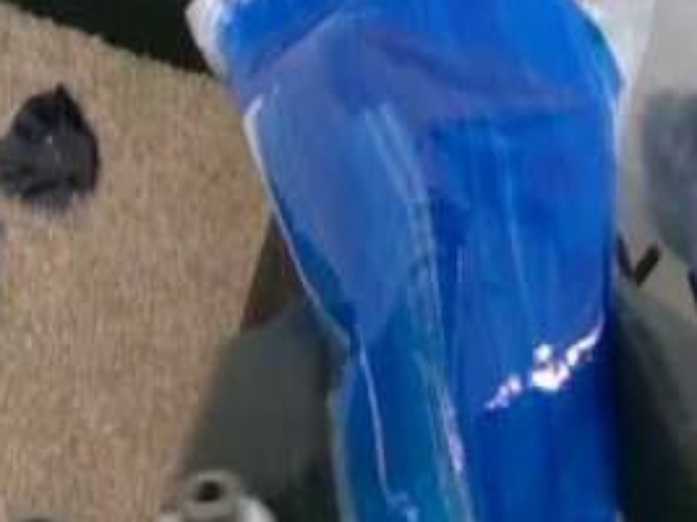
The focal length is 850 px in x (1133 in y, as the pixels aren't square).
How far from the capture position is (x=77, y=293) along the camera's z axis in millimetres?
433

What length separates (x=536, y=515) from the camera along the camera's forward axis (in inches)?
4.68

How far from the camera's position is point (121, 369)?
0.427 meters

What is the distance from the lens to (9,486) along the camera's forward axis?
15.12 inches

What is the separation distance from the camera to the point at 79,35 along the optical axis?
1.626 feet

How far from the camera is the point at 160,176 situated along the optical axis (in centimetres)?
47.9

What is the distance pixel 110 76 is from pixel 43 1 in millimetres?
46

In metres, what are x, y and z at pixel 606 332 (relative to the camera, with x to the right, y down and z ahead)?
(0.037, 0.008, 0.118)

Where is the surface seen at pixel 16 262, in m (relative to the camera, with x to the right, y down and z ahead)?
(-0.161, 0.001, 0.428)

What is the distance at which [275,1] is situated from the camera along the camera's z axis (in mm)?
125

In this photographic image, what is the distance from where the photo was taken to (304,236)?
12.4 cm

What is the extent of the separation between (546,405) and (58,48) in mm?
427

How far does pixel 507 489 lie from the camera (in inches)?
4.66

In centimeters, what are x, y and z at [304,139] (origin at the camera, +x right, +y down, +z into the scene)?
(-0.6, -1.3, 12.3)
